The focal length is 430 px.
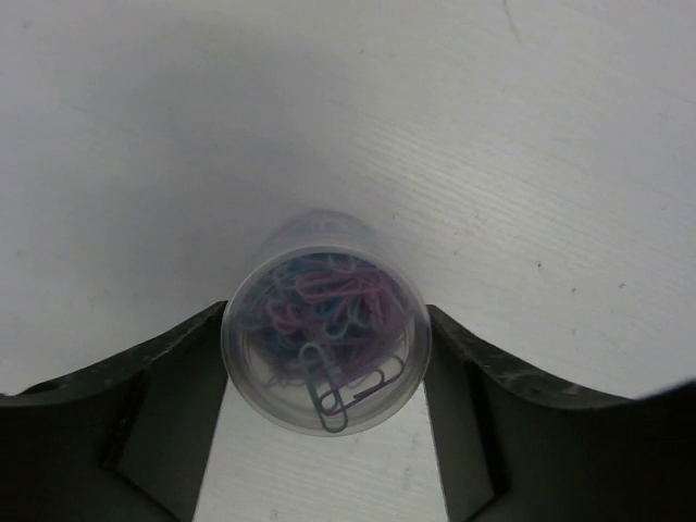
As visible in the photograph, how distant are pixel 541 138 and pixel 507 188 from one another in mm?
21

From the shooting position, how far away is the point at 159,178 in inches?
6.20

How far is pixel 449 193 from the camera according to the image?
16.2 centimetres

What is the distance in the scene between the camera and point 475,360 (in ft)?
0.30

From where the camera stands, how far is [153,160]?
0.511 ft

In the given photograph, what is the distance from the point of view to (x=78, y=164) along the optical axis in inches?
6.12

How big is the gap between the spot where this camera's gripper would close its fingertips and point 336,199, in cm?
4.3

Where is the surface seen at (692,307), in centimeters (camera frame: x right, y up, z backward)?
(14.8, -1.8, -17.7)

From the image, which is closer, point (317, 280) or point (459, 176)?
point (317, 280)

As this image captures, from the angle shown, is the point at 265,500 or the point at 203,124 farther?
the point at 265,500

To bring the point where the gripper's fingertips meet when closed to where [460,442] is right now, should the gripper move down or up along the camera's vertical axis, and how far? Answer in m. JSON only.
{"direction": "down", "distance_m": 0.023}

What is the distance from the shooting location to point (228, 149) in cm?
15.6

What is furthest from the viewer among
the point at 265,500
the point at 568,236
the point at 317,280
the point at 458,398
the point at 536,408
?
the point at 265,500

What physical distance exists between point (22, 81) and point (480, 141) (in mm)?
164

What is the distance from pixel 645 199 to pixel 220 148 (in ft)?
0.54

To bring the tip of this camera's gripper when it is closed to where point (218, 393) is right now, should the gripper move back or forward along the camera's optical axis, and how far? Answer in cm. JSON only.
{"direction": "back", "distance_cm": 1.9}

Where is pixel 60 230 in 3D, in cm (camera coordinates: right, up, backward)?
(-10.7, 1.3, -16.1)

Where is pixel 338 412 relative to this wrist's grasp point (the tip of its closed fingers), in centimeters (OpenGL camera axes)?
(0.5, -2.7, 2.4)

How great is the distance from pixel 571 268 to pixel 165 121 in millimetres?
166

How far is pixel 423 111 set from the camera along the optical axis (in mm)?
154

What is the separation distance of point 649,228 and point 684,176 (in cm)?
2.3

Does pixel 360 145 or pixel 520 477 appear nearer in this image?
pixel 520 477

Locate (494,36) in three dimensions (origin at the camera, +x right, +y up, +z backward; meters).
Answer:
(0.054, 0.080, -0.148)

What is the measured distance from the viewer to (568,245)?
0.17 m

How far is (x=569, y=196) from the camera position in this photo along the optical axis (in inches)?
6.43

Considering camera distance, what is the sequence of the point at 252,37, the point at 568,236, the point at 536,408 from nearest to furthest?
the point at 536,408 → the point at 252,37 → the point at 568,236

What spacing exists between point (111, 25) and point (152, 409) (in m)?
0.13
